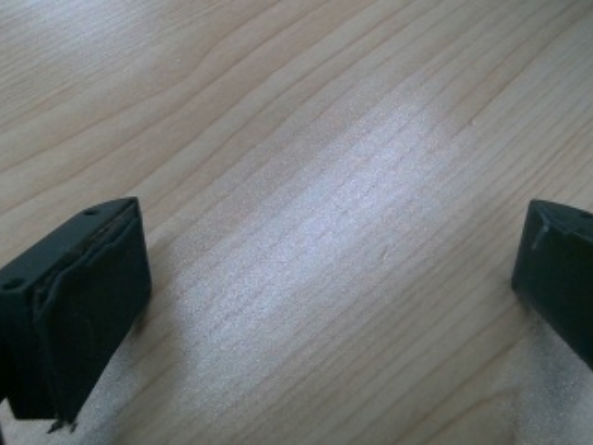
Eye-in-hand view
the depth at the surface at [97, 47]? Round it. 13 cm
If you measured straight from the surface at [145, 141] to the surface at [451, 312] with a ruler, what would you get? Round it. 9 cm
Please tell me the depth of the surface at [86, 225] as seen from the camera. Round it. 7 cm
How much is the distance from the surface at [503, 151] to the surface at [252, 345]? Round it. 9 cm
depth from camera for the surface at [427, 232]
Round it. 10 cm
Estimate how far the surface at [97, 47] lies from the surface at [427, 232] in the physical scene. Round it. 12 cm
